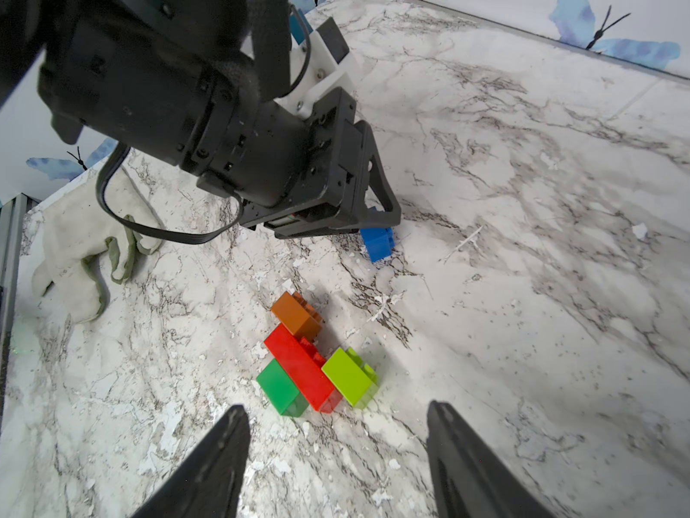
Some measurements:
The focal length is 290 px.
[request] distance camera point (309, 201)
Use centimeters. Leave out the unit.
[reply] 14.4
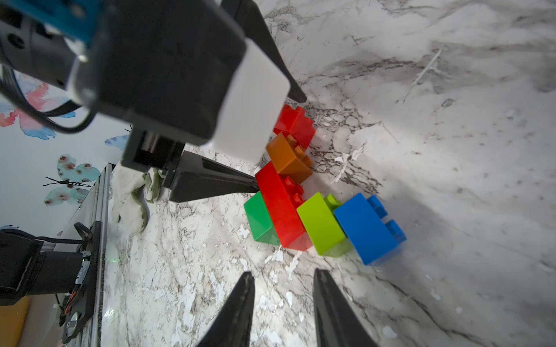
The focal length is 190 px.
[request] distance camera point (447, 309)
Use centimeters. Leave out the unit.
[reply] 9.9
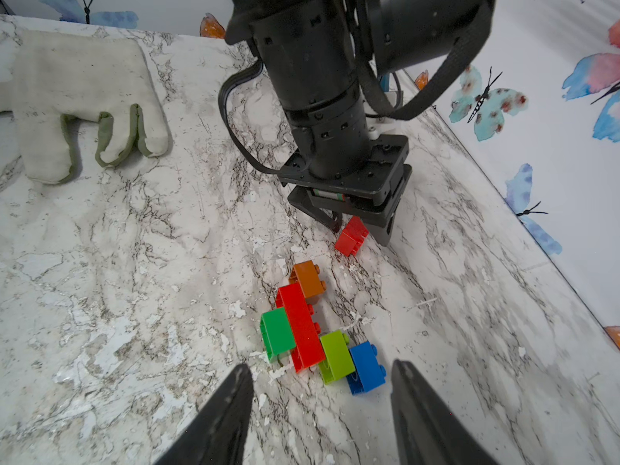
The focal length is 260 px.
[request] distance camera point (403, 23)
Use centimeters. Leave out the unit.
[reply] 12.3
